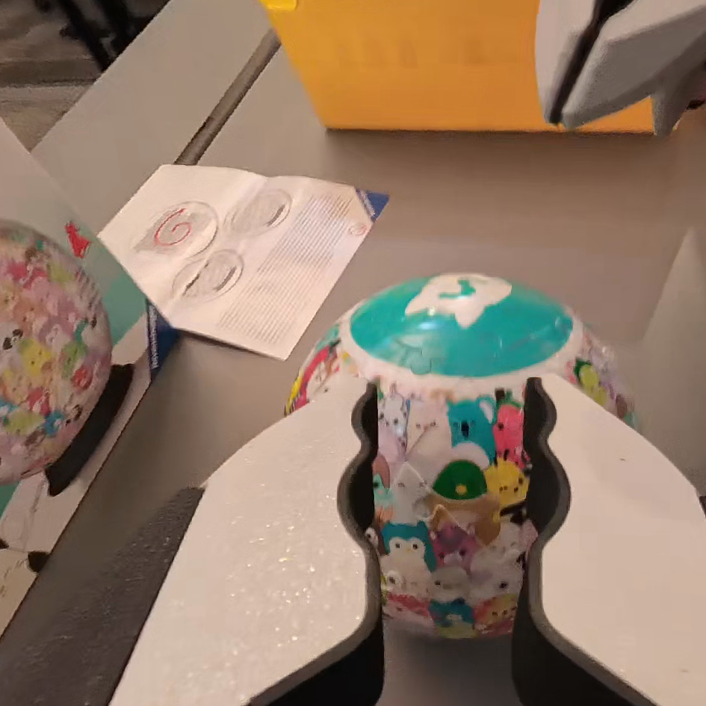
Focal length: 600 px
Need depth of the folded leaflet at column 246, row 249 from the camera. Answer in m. about 0.434 m
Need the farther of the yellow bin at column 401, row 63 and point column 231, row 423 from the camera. the yellow bin at column 401, row 63
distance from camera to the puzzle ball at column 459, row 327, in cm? about 17.2 cm
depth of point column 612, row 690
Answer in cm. about 5.7 cm
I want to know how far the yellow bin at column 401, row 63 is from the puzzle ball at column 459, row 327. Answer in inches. about 12.6 in
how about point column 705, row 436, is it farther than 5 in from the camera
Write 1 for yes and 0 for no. 1
